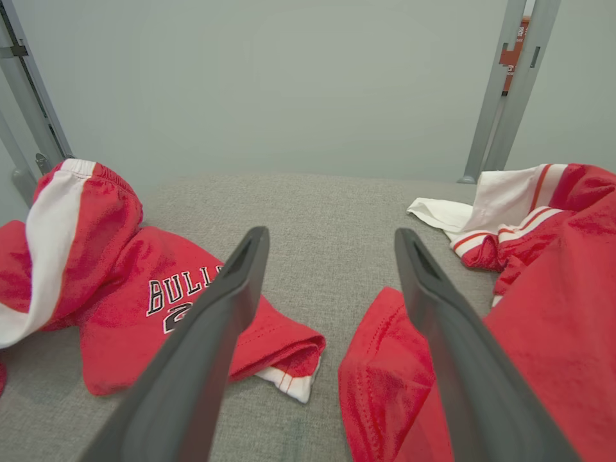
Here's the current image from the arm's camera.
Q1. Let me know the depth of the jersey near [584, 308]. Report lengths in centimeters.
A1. approximately 13.7cm

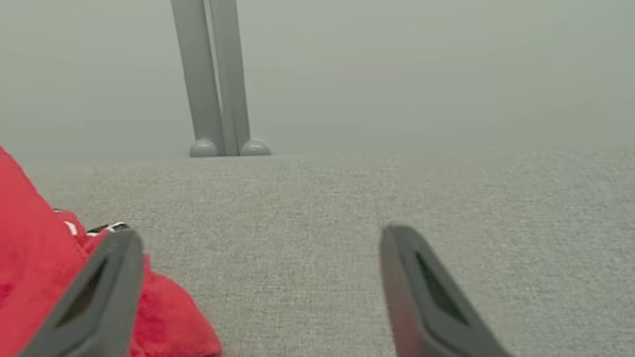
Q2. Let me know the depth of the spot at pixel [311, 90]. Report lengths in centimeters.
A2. approximately 74.2cm

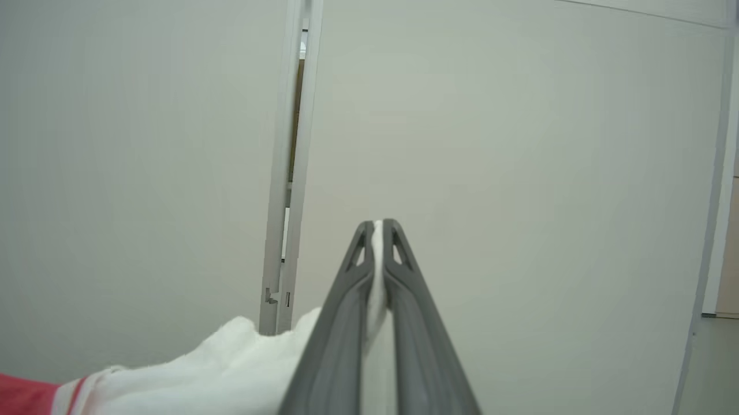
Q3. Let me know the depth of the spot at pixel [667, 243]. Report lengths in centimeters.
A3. approximately 63.9cm

